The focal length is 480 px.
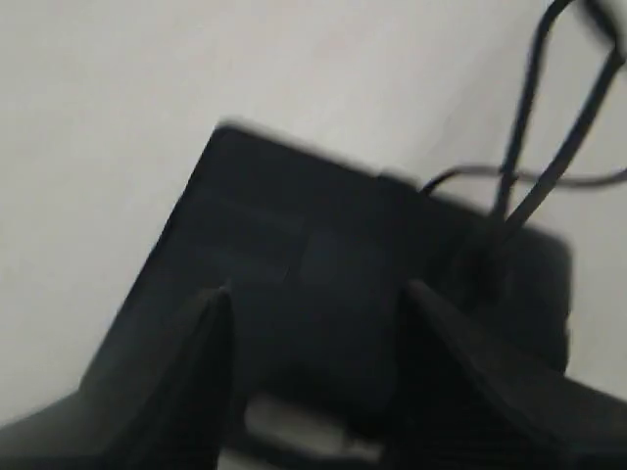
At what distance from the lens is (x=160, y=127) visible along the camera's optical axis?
38.4 cm

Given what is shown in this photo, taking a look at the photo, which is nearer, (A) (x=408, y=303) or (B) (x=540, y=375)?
(B) (x=540, y=375)

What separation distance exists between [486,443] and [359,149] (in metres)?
0.37

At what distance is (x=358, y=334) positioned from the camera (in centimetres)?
27.0

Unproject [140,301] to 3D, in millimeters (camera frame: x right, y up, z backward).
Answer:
(-92, -48, -262)

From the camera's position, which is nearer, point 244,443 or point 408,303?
point 408,303

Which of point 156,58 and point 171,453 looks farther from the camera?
point 156,58

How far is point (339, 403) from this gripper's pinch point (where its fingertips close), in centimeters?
15.7

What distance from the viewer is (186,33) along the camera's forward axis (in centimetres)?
43.8

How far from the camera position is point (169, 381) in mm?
75

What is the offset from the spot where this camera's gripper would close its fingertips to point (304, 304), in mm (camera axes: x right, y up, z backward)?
(-6, -20, -153)

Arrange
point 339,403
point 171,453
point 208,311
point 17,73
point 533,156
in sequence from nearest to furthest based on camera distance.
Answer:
point 171,453, point 208,311, point 339,403, point 17,73, point 533,156

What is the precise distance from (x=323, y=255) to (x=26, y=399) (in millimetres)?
190

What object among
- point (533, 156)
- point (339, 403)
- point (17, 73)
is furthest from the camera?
point (533, 156)

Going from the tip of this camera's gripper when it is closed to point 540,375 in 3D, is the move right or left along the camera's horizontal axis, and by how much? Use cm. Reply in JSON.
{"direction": "right", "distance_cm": 3.3}

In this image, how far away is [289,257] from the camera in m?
0.28

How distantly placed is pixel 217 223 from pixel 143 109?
0.15 m

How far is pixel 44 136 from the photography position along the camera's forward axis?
14.08 inches

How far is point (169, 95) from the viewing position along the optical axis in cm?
40.0

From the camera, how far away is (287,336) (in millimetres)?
264

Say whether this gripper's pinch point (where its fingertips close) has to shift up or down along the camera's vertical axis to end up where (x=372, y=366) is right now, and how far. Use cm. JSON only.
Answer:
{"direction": "down", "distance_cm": 5.2}

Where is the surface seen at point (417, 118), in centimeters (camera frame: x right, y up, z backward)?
(10.0, 8.9, -45.6)

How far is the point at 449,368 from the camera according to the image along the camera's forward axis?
8.3 cm

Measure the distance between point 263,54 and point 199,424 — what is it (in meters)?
0.40

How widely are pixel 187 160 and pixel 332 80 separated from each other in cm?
16.2

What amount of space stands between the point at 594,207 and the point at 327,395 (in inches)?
13.35

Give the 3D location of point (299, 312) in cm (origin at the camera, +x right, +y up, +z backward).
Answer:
(-0.7, -5.6, -27.0)
